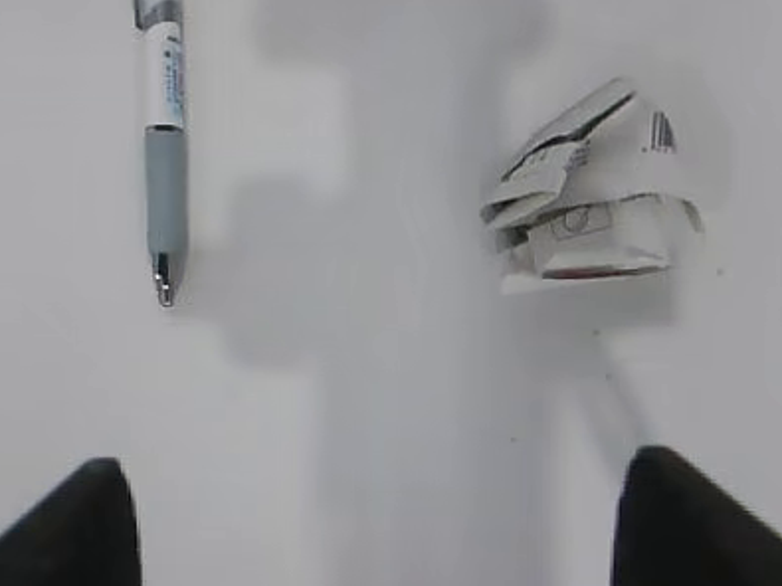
please estimate depth for the blue pen
Use cm. Answer in a sentence.
In this image, the depth of the blue pen is roughly 29.1cm.

The waste paper is how far from the camera? Use cm. Answer in a sentence.
The waste paper appears at a camera distance of 27.3cm.

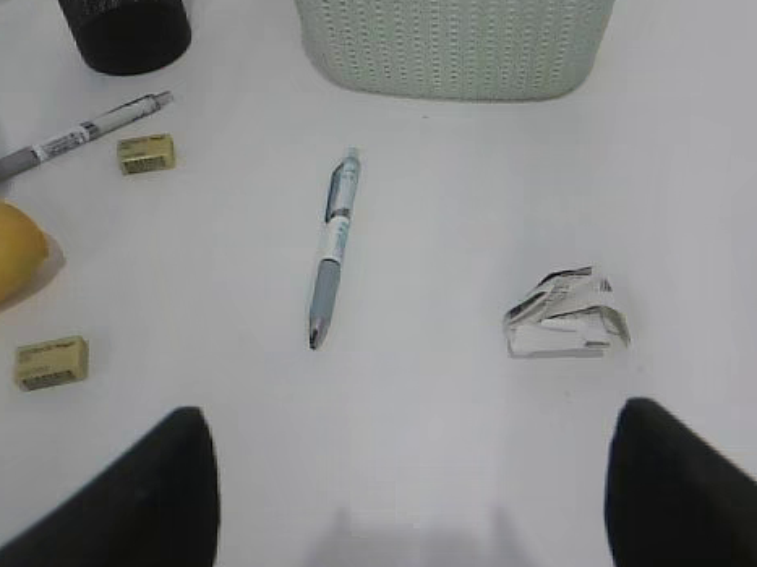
please estimate depth for the waste paper
Use cm. Answer in a sentence.
In this image, the depth of the waste paper is roughly 40.4cm.

